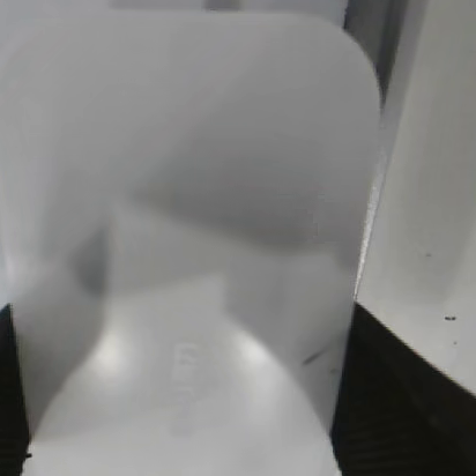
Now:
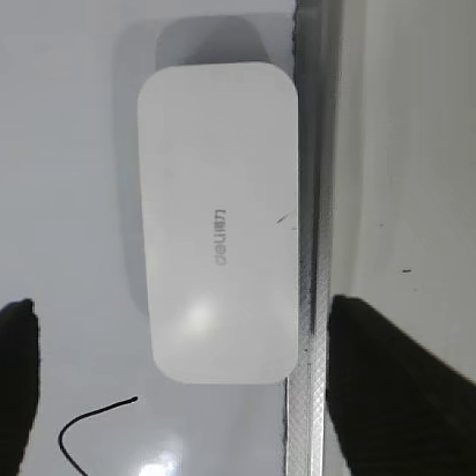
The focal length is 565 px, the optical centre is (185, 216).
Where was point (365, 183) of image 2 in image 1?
[422, 198]
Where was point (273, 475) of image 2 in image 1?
out of view
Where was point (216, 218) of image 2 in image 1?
hidden
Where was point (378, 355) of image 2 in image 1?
on the gripper
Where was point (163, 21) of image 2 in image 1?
out of view
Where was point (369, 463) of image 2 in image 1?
on the gripper
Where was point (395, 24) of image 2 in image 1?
out of view
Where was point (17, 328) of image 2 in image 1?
on the gripper
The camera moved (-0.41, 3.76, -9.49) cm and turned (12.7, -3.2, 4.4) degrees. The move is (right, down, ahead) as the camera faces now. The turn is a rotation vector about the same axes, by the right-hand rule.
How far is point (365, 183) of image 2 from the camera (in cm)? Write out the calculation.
In image 1: (422, 198)
Lens distortion: small
Corrected for the turn = (422, 198) rotated by (-12.7, 3.2, -4.4) degrees = (467, 305)
Shift in y = 305 - 183 = 122 px
Pixels from centre = 305 - 216 = 89 px
Depth = (focal length × move down - pixels from centre × move ahead) / shift = (565 × 3.76 - 89 × (-9.49)) / 122 = (2124.4 - (-844.61)) / 122 = 2969.01 / 122 = 24.3 cm
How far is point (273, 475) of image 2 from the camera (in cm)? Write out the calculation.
In image 1: out of view, so can't triangulate
Estimated depth ≈ 26.7 cm
